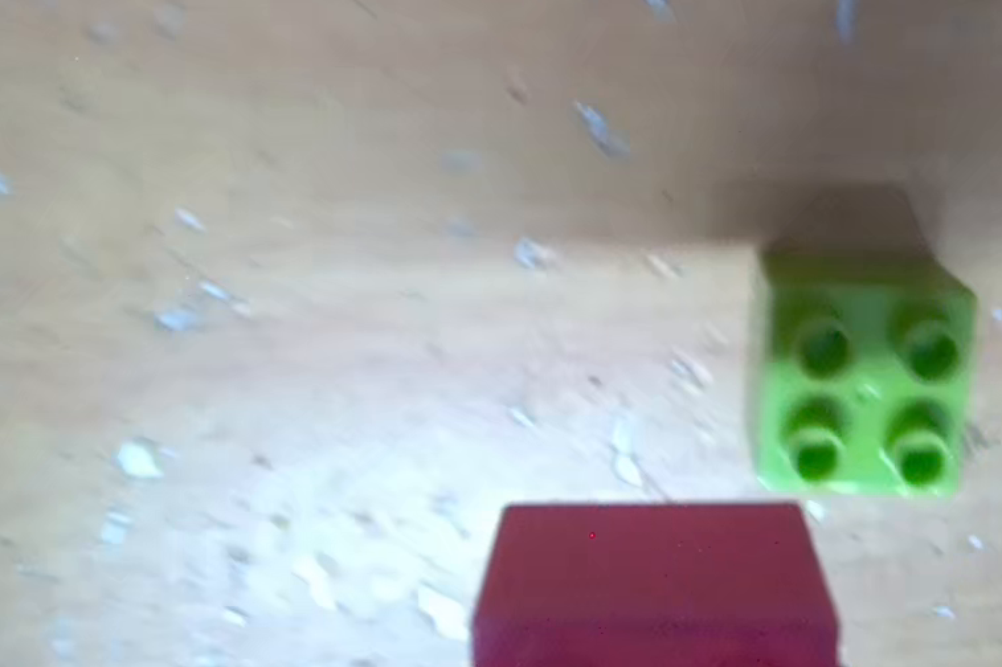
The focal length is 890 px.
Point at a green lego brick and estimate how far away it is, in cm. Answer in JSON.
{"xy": [868, 327], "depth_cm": 13.5}
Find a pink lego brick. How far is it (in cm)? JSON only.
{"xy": [657, 625], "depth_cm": 6.9}
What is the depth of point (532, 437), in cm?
16.0
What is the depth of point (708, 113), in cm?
14.9
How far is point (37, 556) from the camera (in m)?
0.165
